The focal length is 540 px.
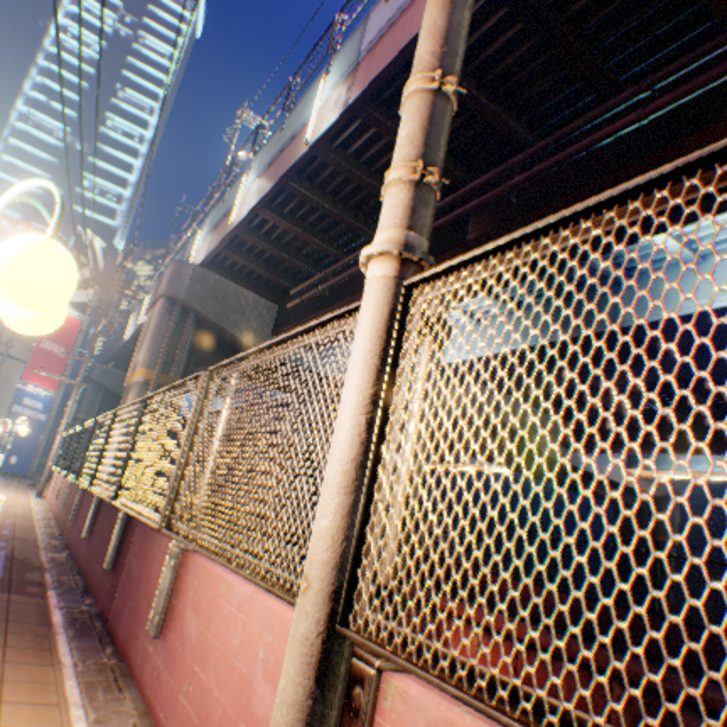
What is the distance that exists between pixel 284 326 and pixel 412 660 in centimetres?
1882

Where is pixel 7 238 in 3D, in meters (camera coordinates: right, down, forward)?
(-18.59, -6.51, 26.33)

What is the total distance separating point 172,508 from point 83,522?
585 centimetres

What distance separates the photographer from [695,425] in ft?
78.0

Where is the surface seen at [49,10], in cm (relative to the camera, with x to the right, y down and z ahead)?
(-3415, -3823, 5531)

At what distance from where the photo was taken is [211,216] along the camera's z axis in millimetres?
20284

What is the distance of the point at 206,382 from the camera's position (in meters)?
3.82

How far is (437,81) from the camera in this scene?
7.14ft

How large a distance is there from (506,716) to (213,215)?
823 inches

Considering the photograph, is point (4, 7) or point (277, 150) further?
point (4, 7)

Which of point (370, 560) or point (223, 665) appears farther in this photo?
point (223, 665)

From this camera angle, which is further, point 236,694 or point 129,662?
point 129,662

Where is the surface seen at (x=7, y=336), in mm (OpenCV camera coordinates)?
(-18179, -1383, 25743)

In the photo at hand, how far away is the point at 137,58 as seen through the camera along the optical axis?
6008 cm

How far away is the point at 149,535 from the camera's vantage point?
15.1 feet

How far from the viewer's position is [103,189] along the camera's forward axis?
55.9m

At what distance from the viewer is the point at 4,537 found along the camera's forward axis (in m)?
8.25

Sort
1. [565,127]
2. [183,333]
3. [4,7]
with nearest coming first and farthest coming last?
[565,127], [183,333], [4,7]

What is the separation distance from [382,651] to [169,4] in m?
79.6

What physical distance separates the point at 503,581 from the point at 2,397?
80.3ft

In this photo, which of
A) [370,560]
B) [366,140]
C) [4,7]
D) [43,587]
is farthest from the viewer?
[4,7]

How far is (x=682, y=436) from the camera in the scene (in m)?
24.1

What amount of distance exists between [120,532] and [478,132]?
9.84m
